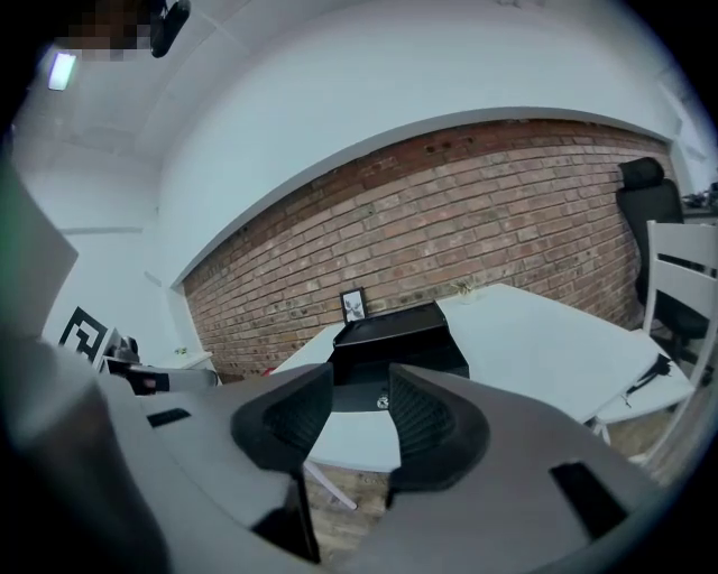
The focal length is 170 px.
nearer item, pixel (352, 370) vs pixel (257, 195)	pixel (352, 370)
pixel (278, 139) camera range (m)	0.598
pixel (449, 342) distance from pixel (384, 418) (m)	0.177
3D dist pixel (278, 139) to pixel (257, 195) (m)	0.286
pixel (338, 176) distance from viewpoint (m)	0.696
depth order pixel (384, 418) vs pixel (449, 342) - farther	pixel (449, 342)
